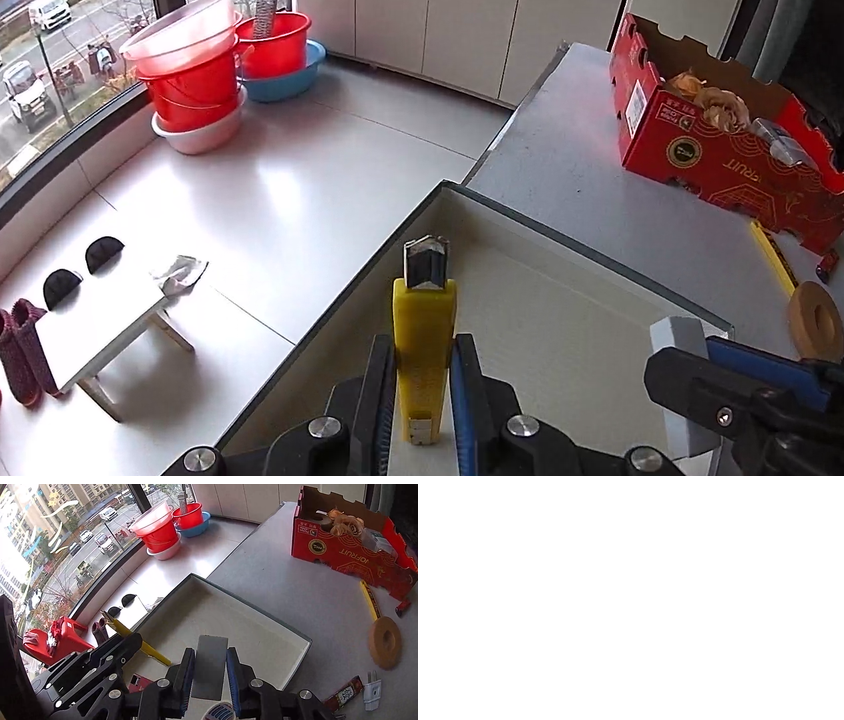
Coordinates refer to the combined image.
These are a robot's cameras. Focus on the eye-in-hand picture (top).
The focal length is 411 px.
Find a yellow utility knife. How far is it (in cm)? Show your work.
Location: (423, 337)
Edges: (394, 339), (452, 339)
Size in the image = 452 − 394 = 58 px
True size ≈ 1.6 cm
Depth = focal length × true size ÷ size in the image = 411 × 1.6 ÷ 58 = 11.3 cm
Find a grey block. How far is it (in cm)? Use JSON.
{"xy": [675, 337], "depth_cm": 11.9}
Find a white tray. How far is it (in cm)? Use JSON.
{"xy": [572, 324], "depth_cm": 22.6}
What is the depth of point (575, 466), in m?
0.064
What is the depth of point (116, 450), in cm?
56.9
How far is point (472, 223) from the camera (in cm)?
25.1
